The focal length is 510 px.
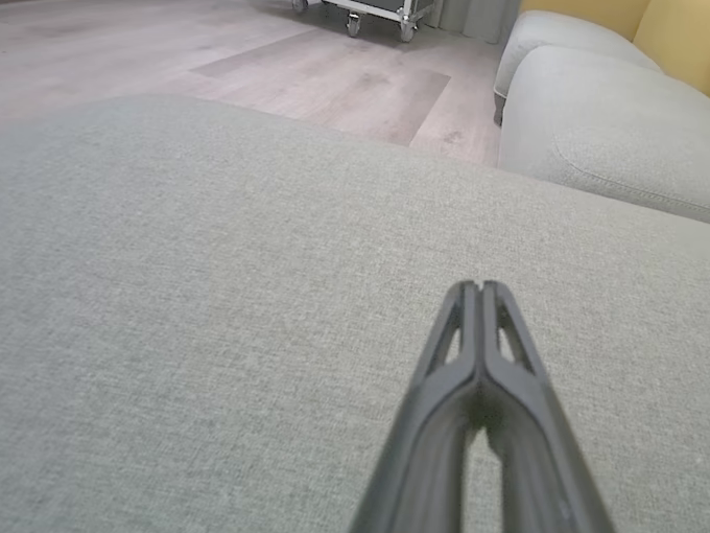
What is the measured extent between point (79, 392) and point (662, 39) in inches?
94.73

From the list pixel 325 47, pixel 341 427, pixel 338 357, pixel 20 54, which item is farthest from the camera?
pixel 325 47

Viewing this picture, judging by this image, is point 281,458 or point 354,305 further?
point 354,305

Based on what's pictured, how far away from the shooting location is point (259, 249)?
0.919 feet

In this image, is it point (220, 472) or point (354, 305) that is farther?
point (354, 305)

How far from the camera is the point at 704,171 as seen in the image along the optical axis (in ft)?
1.997

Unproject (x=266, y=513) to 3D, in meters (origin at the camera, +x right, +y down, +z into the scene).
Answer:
(-0.027, 0.078, 0.171)

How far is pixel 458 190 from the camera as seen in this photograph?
375 millimetres

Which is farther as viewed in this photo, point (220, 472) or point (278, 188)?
point (278, 188)

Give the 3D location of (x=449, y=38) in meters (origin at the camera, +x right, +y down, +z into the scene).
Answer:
(0.577, -1.426, 3.098)

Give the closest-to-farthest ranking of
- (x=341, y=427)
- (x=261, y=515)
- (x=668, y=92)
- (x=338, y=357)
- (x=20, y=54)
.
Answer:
(x=261, y=515) < (x=341, y=427) < (x=338, y=357) < (x=668, y=92) < (x=20, y=54)

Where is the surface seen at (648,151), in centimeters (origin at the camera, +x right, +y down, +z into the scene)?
(40.0, -16.0, 63.0)

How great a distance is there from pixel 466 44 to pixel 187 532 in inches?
129.77

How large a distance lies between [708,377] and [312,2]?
3.086 meters

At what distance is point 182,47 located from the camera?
1.905m

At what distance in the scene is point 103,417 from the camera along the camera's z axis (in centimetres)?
19.6

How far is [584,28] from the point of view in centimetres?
195.1

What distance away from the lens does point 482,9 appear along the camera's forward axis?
326.8 centimetres

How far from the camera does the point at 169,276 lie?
25.7cm

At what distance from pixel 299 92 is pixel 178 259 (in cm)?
155.4

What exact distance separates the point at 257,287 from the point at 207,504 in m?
0.104

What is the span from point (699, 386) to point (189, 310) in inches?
9.41

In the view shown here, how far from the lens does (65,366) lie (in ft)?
0.698
